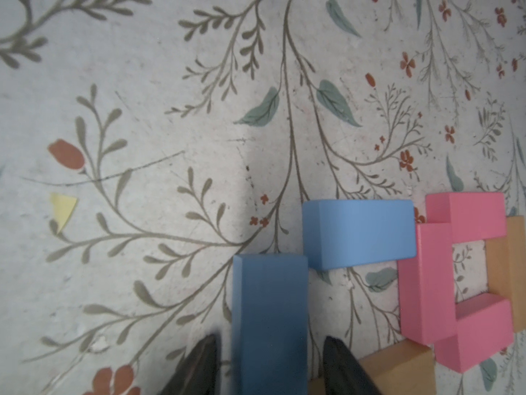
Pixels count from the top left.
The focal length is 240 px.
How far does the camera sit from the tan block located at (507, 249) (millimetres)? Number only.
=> 170
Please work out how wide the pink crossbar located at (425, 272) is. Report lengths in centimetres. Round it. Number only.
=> 3
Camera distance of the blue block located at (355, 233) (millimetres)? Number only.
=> 113
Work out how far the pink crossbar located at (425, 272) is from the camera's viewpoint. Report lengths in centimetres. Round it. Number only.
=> 13
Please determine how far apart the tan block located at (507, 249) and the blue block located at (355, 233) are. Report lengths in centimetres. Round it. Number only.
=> 14
